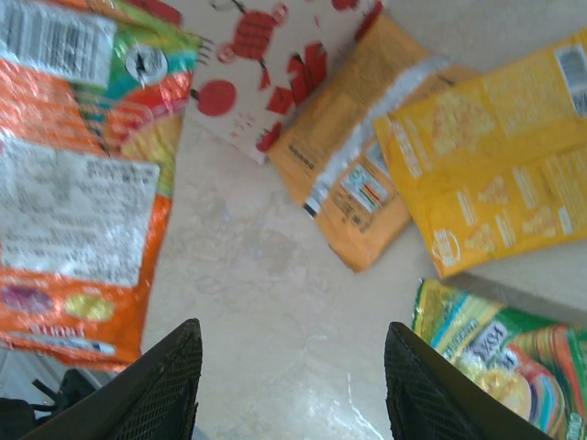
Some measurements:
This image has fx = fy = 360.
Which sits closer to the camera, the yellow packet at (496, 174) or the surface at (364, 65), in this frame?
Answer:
The yellow packet at (496, 174)
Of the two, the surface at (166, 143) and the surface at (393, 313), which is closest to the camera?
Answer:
The surface at (166, 143)
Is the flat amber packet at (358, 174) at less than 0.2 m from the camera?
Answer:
No
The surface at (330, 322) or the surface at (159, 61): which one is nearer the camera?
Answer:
The surface at (159, 61)
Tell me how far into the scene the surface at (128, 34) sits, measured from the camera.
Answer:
Approximately 0.096 m
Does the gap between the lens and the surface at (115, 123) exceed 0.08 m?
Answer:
Yes
